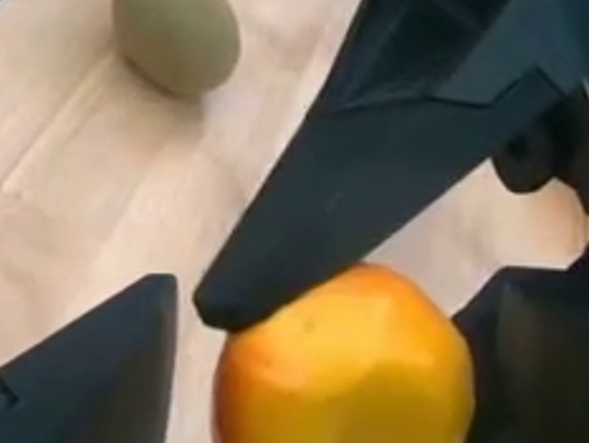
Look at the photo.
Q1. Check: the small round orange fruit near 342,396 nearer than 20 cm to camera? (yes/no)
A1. Yes

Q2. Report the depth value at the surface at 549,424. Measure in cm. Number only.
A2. 9.3

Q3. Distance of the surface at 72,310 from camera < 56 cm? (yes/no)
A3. Yes

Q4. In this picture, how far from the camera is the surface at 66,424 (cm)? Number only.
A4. 6.7

